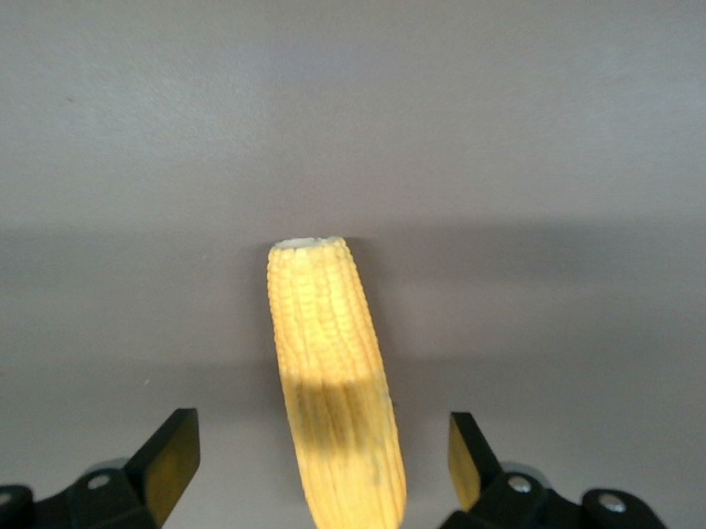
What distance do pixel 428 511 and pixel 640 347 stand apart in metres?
0.150

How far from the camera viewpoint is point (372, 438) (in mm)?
188

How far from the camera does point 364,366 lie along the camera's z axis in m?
0.184

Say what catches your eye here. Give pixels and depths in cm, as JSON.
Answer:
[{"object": "corn", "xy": [331, 387], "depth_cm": 18.2}]

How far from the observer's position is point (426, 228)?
0.213 m

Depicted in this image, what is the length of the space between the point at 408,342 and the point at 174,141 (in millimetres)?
153

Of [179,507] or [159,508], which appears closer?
[159,508]

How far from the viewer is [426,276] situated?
0.218 metres

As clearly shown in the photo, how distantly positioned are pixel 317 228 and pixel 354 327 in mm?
57

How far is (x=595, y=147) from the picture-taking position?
0.204 m

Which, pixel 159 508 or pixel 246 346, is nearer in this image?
pixel 159 508

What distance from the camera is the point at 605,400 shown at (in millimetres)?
232

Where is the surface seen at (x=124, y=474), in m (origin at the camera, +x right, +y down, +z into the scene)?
(-0.060, 0.054, 0.109)

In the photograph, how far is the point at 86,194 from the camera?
0.683ft

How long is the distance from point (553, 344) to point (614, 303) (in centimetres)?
3.8

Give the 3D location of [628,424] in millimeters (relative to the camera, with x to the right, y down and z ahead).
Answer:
(152, 89, 235)

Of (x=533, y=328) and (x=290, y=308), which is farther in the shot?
(x=533, y=328)

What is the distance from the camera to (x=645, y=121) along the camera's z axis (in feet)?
0.662
